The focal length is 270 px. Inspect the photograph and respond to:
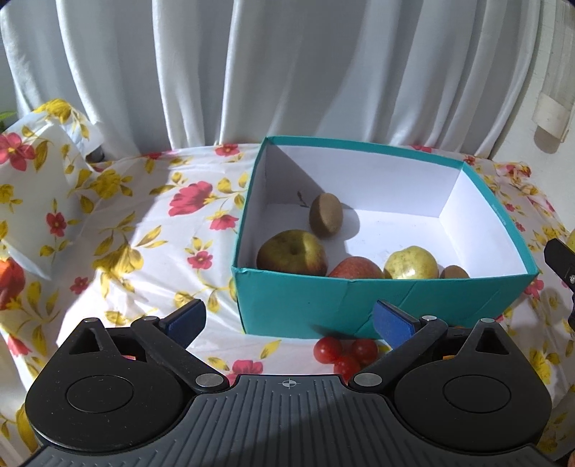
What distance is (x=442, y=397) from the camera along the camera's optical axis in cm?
4.8

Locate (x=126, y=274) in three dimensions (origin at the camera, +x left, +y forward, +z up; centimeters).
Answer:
(19.8, 28.6, -4.6)

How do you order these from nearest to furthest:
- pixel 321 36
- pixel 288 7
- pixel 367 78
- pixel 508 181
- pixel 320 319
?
pixel 320 319, pixel 288 7, pixel 321 36, pixel 367 78, pixel 508 181

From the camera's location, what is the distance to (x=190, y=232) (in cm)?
34.2

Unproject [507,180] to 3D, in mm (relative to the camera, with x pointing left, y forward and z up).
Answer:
(-554, 497, 141)

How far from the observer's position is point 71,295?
25.5 centimetres

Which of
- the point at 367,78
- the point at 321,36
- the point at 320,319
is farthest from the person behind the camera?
the point at 367,78

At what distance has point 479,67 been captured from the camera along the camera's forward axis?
1.270 feet

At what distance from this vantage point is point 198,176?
433mm

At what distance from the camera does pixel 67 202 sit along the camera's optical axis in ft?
1.03

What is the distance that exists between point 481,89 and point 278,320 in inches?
26.06

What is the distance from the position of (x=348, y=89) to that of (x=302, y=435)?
532 mm

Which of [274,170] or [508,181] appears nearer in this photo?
[274,170]

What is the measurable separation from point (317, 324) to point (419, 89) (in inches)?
19.58

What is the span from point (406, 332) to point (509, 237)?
9.50 inches

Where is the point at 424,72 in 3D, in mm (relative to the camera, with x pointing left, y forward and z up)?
(-271, 408, 326)

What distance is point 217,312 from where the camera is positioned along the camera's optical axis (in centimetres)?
26.3

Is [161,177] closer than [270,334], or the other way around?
[270,334]

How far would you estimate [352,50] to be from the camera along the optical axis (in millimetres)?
389

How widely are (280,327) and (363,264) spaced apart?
3.58 inches

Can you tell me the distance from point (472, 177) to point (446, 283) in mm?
217

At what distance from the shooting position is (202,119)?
1.434 feet

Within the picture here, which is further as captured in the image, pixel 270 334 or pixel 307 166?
pixel 307 166
